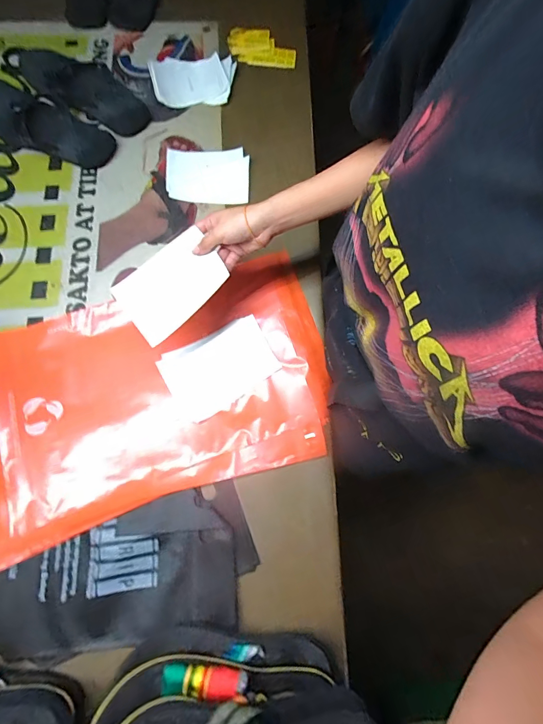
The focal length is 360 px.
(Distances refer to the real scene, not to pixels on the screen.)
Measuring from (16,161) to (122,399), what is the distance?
53.7 centimetres

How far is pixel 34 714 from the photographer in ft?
1.572

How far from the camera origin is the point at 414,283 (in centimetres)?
22.1

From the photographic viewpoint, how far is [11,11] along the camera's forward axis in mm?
832

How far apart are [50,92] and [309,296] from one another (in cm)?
67.3

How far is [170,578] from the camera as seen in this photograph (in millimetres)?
559

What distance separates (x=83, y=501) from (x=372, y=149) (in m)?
0.615

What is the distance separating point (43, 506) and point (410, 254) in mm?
596

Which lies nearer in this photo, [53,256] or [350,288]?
[350,288]

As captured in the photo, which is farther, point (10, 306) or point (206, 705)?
point (10, 306)

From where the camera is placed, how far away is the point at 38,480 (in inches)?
22.63

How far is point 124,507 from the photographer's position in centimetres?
56.5

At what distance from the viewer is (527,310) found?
16.5 centimetres

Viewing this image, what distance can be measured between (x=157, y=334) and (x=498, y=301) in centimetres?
43.5

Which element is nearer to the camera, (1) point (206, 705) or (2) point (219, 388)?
(1) point (206, 705)

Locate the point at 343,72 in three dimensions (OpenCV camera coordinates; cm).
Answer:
(28.8, -115.2, 128.1)

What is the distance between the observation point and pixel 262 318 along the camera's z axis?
2.038 feet

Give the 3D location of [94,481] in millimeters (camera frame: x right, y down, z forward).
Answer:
(-257, 168, 571)

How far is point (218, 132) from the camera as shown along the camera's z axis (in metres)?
0.725

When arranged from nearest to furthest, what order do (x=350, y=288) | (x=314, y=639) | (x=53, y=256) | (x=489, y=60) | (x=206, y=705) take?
(x=489, y=60) < (x=350, y=288) < (x=206, y=705) < (x=314, y=639) < (x=53, y=256)

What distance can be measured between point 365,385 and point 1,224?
71.1 cm

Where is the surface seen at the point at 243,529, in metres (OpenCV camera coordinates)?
(-0.038, 0.240, 0.574)

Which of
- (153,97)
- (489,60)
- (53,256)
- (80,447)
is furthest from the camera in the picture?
(153,97)
